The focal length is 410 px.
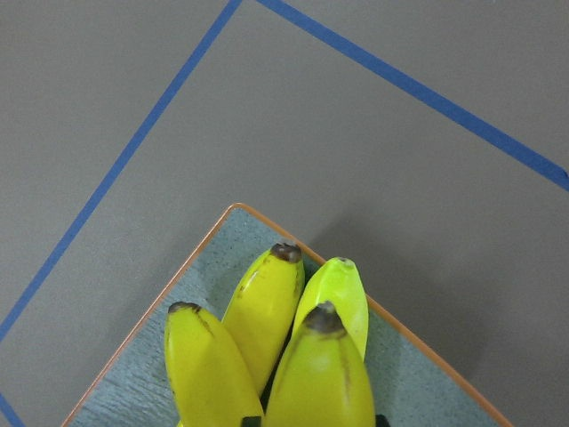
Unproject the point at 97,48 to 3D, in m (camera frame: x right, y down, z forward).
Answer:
(-0.169, -0.151, 0.372)

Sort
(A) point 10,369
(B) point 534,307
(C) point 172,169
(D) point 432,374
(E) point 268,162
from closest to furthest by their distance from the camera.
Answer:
1. (D) point 432,374
2. (B) point 534,307
3. (E) point 268,162
4. (C) point 172,169
5. (A) point 10,369

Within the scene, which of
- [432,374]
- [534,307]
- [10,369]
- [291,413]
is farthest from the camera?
[10,369]

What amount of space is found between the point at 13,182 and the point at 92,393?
22.8cm

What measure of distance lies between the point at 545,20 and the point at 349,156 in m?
0.151

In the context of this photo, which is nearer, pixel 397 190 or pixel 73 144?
pixel 397 190

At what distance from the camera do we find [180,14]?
0.350 metres

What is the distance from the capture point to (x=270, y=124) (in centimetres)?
31.3

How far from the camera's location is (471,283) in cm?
25.9

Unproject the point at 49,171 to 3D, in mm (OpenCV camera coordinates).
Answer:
(-212, -40, 372)

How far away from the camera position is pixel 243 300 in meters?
0.216

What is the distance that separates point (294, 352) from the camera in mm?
145

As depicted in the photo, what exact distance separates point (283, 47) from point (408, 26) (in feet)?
0.304

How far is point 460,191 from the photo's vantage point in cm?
26.8

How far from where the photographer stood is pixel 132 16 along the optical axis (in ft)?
1.197

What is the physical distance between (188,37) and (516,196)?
0.278m

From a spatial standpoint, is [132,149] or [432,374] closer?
[432,374]

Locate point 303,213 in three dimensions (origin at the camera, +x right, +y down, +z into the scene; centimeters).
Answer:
(1.4, -0.2, 29.7)

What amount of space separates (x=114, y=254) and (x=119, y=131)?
106 mm

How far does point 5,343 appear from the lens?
364 mm

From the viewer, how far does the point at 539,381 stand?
0.242 m

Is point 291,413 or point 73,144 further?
point 73,144

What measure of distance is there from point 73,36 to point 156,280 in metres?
0.244
